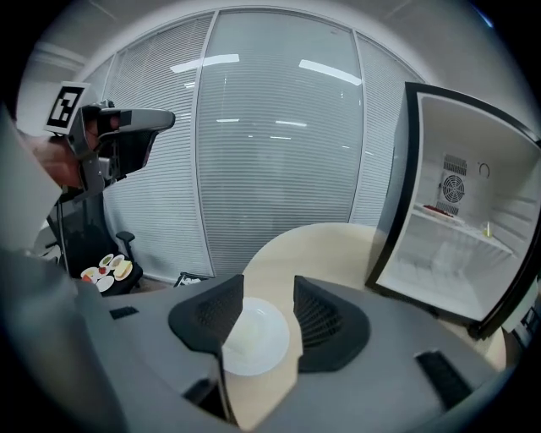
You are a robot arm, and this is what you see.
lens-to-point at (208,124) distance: 65 centimeters
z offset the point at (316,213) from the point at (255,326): 70 centimeters
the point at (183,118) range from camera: 61 centimeters
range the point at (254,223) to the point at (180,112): 92 centimeters
